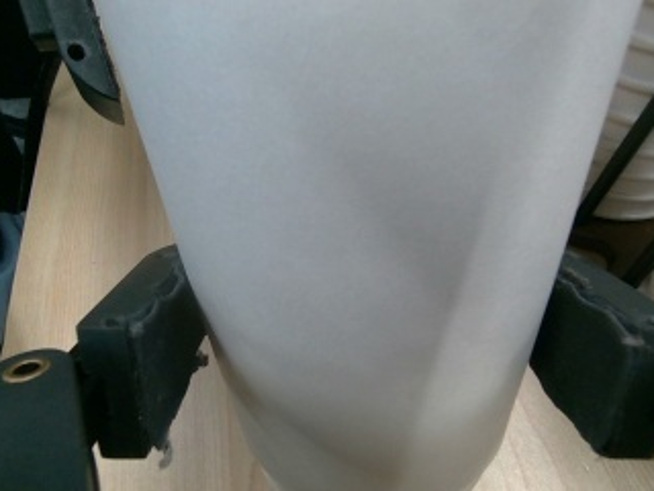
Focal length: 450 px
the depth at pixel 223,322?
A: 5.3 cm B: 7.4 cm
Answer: B
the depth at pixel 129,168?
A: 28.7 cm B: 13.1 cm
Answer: A
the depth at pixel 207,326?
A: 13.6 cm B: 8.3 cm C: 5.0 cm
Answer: B
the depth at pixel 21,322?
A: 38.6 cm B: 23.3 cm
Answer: B
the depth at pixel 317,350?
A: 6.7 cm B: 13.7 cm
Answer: A
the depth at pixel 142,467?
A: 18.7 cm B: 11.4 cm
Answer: A
